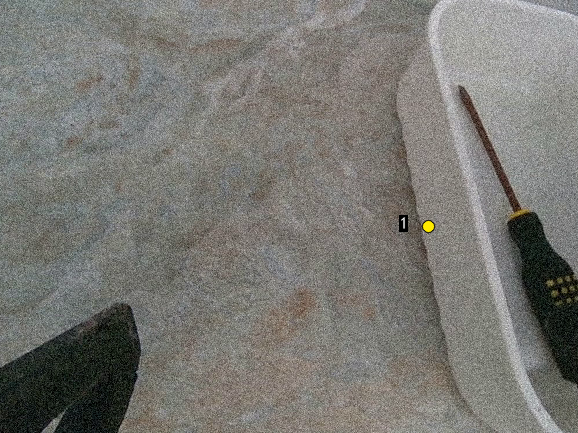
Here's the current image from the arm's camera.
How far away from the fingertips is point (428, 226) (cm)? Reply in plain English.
Looks like 15.3 centimetres.
